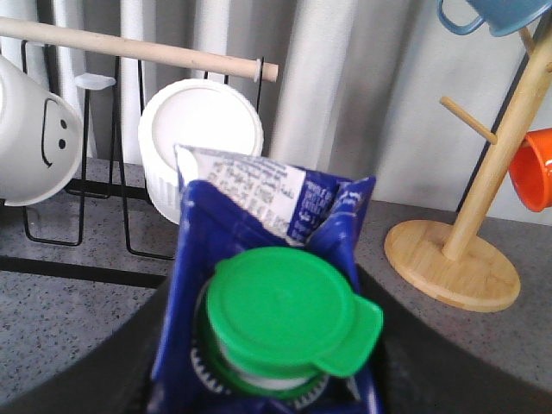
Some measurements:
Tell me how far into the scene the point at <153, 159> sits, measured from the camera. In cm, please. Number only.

25.7

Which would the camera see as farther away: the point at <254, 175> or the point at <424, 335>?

point at <254, 175>

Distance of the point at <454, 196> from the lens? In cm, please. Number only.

52.5

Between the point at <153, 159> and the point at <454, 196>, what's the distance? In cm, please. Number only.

39.9

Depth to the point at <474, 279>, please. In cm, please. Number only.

39.3

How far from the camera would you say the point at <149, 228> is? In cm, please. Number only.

40.8

